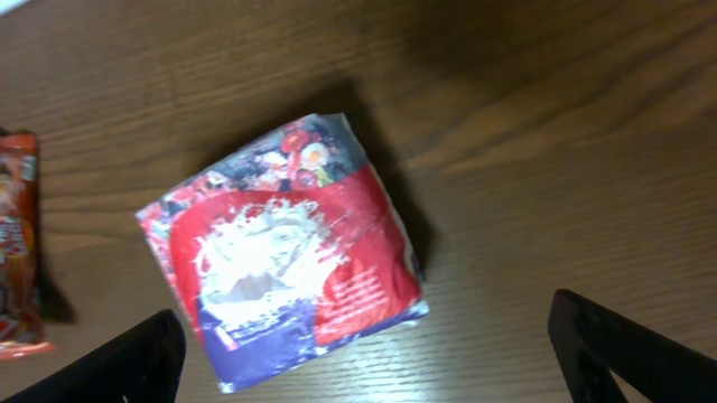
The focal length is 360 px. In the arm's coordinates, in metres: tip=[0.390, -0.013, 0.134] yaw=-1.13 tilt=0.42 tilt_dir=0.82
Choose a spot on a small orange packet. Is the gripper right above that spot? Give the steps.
Small orange packet: pixel (24, 341)
Where the gripper would land: (385, 261)
Error right in the picture: about -0.257 m
Error up in the picture: about -0.072 m
Picture right, in the arm's axes = (cos(yaw), sin(yaw)) = (cos(-1.13), sin(-1.13)) = (0.427, -0.904)
Picture up, in the arm's axes = (-sin(yaw), cos(yaw)) = (0.904, 0.427)
Move = error right * picture right + error up * picture up = -0.257 * (0.427, -0.904) + (-0.072) * (0.904, 0.427) = (-0.175, 0.202) m
Target = tip + move = (0.390, -0.013) + (-0.175, 0.202) = (0.215, 0.189) m
Length of the move = sqrt((-0.175)^2 + 0.202^2) = 0.267 m
Lined up (within 0.02 m)? 0.267 >= 0.02, so no
